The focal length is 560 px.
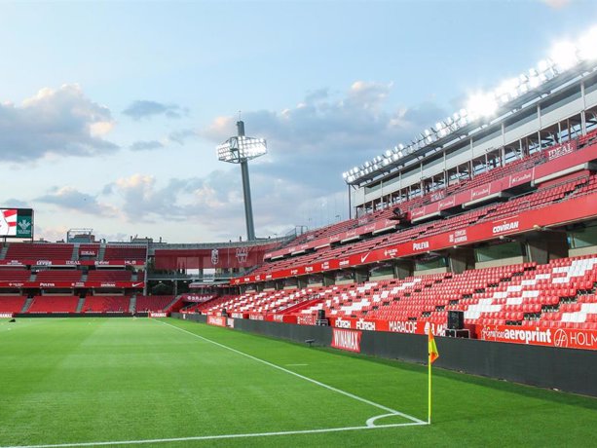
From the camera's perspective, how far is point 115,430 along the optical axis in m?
9.57

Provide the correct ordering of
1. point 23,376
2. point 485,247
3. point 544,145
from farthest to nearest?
point 544,145 > point 485,247 > point 23,376

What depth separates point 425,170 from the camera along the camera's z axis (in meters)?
53.2

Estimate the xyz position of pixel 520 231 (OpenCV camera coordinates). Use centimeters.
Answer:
(984, 32, 2501)

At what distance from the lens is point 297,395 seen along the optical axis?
1316 cm

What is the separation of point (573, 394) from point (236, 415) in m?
7.65

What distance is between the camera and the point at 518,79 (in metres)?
38.6

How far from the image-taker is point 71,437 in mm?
9081

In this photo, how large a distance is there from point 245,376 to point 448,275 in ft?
59.6

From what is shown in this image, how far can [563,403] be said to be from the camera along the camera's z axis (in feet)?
38.7

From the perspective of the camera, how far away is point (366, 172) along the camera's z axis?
61.7 meters

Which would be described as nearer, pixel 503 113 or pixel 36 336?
pixel 36 336

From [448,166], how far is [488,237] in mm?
23248

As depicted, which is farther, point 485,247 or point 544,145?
point 544,145

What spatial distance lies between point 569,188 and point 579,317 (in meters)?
10.0

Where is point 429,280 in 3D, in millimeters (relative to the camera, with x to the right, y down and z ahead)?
(7563, 3279, 32379)

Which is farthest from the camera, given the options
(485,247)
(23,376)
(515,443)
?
(485,247)

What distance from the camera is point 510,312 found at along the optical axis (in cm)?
2106

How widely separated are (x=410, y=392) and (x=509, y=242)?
17512mm

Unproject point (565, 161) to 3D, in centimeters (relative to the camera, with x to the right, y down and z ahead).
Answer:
(1313, -309, 2780)

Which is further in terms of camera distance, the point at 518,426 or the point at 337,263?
the point at 337,263

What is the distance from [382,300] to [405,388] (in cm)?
2018

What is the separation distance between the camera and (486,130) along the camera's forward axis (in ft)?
146
